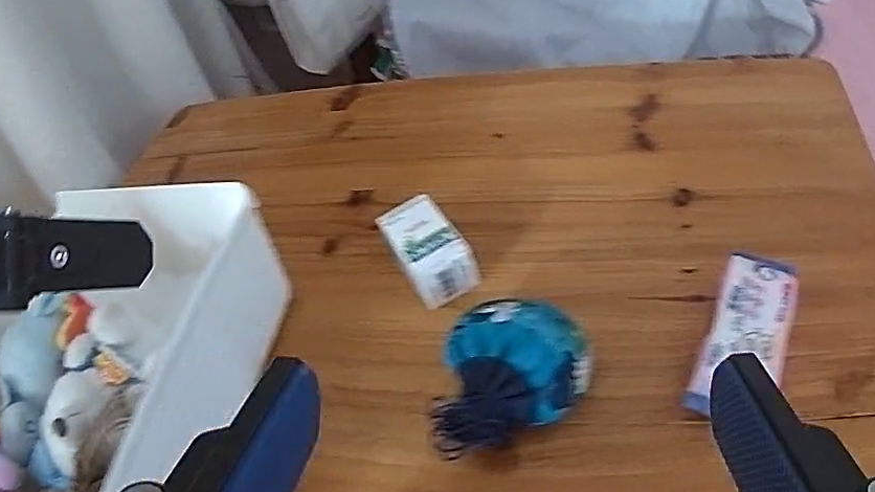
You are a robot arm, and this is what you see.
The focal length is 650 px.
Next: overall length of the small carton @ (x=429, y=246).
~6.8 cm
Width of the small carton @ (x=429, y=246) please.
~3.8 cm
